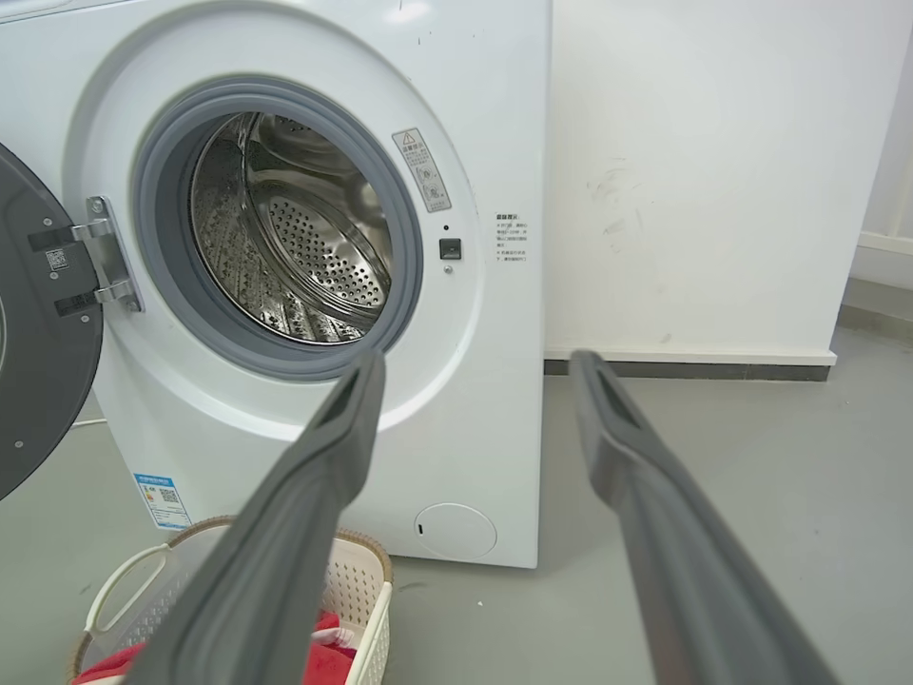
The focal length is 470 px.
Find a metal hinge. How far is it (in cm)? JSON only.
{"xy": [94, 234], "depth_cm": 52.9}
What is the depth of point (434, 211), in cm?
47.4
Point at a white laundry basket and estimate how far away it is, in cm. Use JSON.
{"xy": [356, 597], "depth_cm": 58.1}
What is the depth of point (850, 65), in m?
0.812
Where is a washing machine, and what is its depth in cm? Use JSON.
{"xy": [233, 207], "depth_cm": 76.4}
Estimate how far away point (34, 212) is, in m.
0.472
